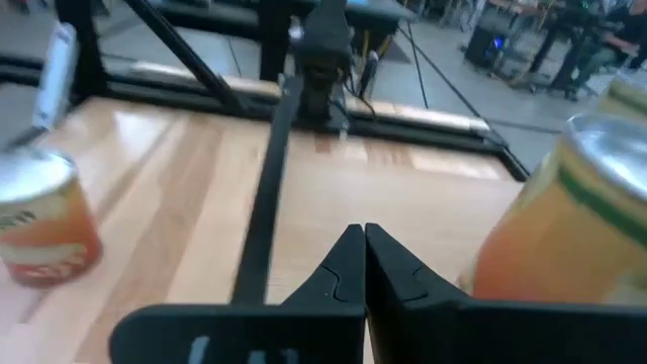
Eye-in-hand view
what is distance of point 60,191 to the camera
roughly 0.238 m
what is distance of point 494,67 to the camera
roughly 3.842 m
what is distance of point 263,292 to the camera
roughly 0.107 m
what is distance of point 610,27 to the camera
roughly 3.380 m
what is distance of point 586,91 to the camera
roughly 3.716 m
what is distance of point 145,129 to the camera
roughly 0.482 m
